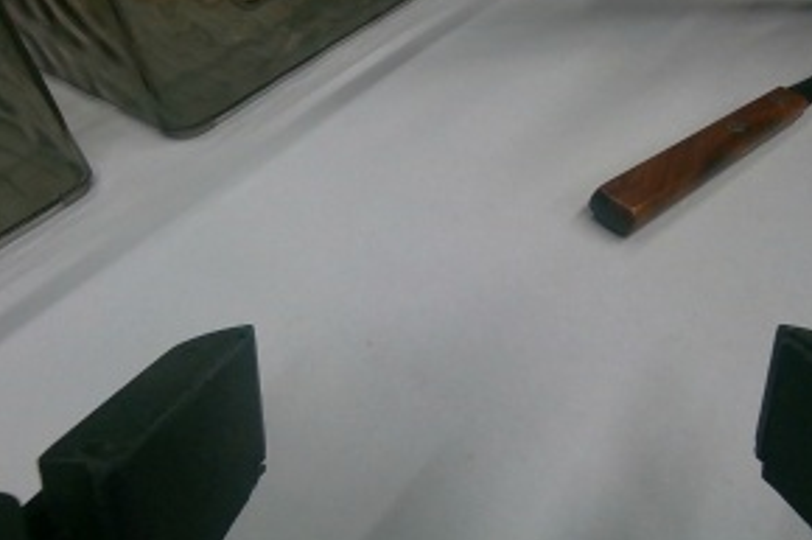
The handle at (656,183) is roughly 1.5 cm across.
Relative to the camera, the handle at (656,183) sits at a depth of 18.1 cm.
